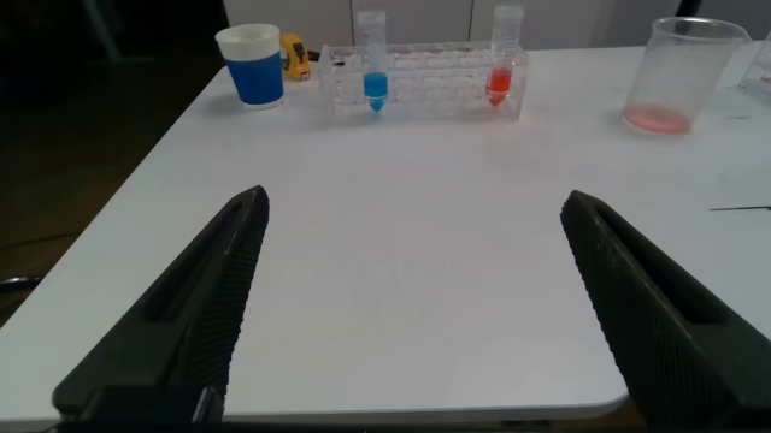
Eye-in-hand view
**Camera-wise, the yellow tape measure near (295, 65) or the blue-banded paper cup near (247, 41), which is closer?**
It's the blue-banded paper cup.

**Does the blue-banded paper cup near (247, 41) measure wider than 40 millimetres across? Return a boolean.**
true

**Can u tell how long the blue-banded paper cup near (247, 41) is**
0.107 metres.

